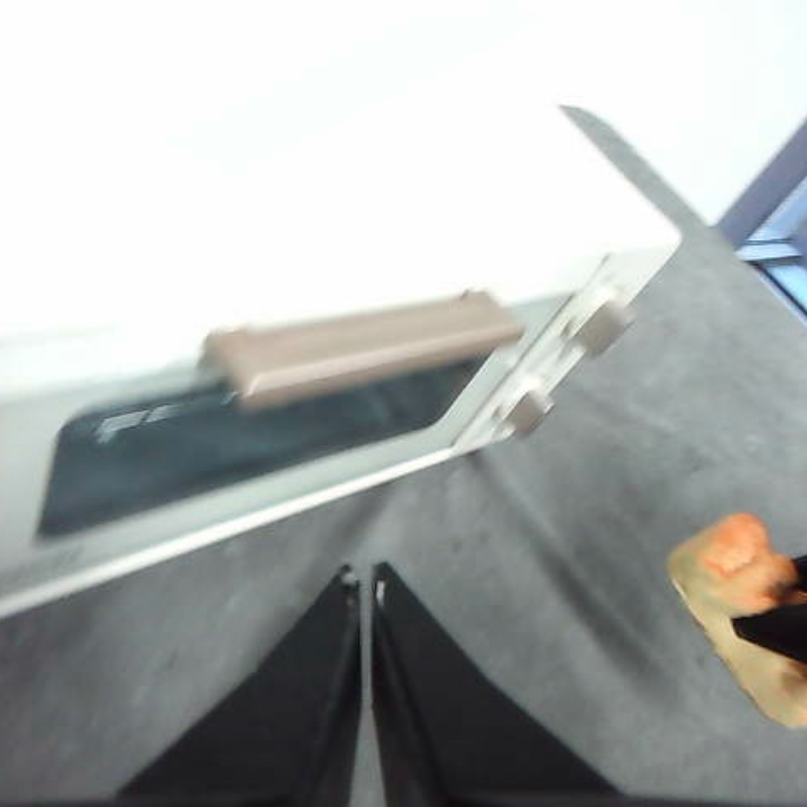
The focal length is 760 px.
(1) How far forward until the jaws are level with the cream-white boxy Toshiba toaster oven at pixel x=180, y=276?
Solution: 12.2 cm along the approach axis.
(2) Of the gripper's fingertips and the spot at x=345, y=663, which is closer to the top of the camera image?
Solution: The gripper's fingertips are nearer the top of the camera image than the spot at x=345, y=663.
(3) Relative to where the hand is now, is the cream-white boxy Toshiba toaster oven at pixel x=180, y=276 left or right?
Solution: It's left for the cream-white boxy Toshiba toaster oven at pixel x=180, y=276.
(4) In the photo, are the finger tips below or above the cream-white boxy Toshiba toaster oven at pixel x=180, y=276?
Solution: The finger tips appear below the cream-white boxy Toshiba toaster oven at pixel x=180, y=276 in the photo.
